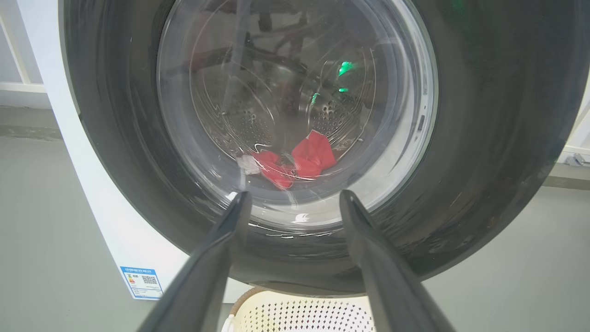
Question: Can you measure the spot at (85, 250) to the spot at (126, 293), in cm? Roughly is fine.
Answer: Approximately 20 centimeters.

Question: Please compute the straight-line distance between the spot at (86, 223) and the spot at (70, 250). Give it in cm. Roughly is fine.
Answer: Approximately 10 centimeters.

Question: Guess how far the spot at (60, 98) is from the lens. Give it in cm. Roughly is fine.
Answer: Approximately 27 centimeters.

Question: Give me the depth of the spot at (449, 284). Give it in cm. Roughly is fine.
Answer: Approximately 61 centimeters.

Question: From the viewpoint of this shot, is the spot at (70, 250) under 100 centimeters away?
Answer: Yes.

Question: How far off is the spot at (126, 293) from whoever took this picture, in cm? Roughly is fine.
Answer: Approximately 50 centimeters.

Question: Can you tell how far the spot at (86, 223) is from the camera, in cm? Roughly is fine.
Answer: Approximately 65 centimeters.

